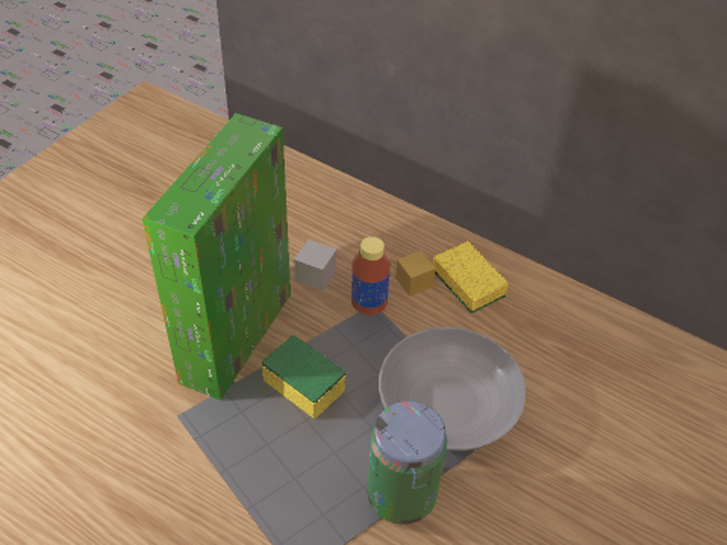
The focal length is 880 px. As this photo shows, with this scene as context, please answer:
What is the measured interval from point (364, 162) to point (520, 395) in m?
0.73

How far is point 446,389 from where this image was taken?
110.8 cm

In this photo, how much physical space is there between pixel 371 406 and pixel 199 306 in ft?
0.87

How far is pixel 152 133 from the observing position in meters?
1.44

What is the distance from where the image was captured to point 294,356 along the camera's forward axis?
1091mm

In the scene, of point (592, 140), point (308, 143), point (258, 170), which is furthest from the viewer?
point (308, 143)

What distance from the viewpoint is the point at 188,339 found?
3.350 feet

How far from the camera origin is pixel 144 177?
4.484ft

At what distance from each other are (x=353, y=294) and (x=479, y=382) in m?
0.21

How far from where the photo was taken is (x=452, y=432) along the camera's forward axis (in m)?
1.07

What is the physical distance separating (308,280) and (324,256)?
0.142ft

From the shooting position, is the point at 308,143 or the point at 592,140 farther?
the point at 308,143

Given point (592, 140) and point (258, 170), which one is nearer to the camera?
point (258, 170)

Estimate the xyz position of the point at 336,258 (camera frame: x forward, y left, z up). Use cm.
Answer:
(126.5, 3.8, 2.1)

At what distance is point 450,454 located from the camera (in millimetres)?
1049

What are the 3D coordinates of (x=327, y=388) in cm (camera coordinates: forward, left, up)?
(106.1, 4.3, -14.0)

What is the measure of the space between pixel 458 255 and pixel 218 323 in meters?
0.39

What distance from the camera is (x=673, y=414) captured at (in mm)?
1100

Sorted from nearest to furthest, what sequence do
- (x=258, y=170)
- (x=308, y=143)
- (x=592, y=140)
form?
(x=258, y=170)
(x=592, y=140)
(x=308, y=143)

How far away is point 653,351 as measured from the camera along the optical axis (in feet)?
3.83

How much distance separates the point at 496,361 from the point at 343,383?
0.650 feet

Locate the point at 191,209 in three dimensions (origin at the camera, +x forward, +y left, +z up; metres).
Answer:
(0.902, 0.175, 0.064)
